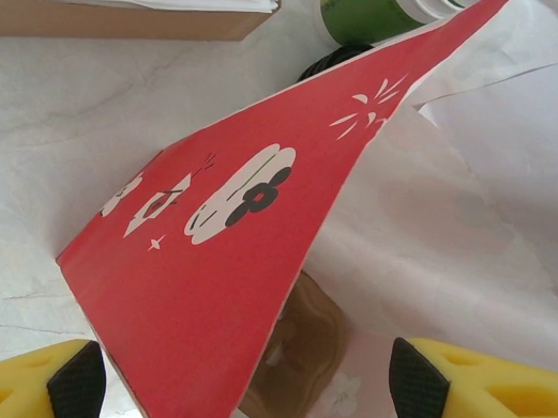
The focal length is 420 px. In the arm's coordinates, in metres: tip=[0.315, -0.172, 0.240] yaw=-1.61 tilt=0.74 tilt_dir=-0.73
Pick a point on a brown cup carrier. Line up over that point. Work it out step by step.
Brown cup carrier: pixel (303, 355)
Spot straight below the gripper: (80, 281)
Error right in the image ≈ 0.164 m
Error up in the image ≈ -0.065 m
Image right, in the arm's axes = (cos(yaw), sin(yaw)) = (cos(-1.61), sin(-1.61)) = (-0.039, -0.999)
Image up, in the arm's axes = (-sin(yaw), cos(yaw)) = (0.999, -0.039)
Move = error right · image right + error up · image up = 0.164 · (-0.039, -0.999) + (-0.065) · (0.999, -0.039) = (-0.071, -0.161) m
New position = tip + move = (0.315, -0.172) + (-0.071, -0.161) = (0.244, -0.333) m
Length of the move = √((-0.071)² + (-0.161)²) = 0.176 m
Lined up before moving (within 0.02 m)? 0.176 ≥ 0.02, so no
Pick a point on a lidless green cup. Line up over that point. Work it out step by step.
Lidless green cup: pixel (362, 13)
Spot straight below the gripper: (80, 281)
Error right in the image ≈ 0.198 m
Error up in the image ≈ 0.210 m
Image right, in the arm's axes = (cos(yaw), sin(yaw)) = (cos(-1.61), sin(-1.61)) = (-0.039, -0.999)
Image up, in the arm's axes = (-sin(yaw), cos(yaw)) = (0.999, -0.039)
Move = error right · image right + error up · image up = 0.198 · (-0.039, -0.999) + 0.210 · (0.999, -0.039) = (0.202, -0.206) m
New position = tip + move = (0.315, -0.172) + (0.202, -0.206) = (0.517, -0.378) m
Length of the move = √(0.202² + (-0.206)²) = 0.289 m
Lined up before moving (within 0.02 m)? 0.289 ≥ 0.02, so no
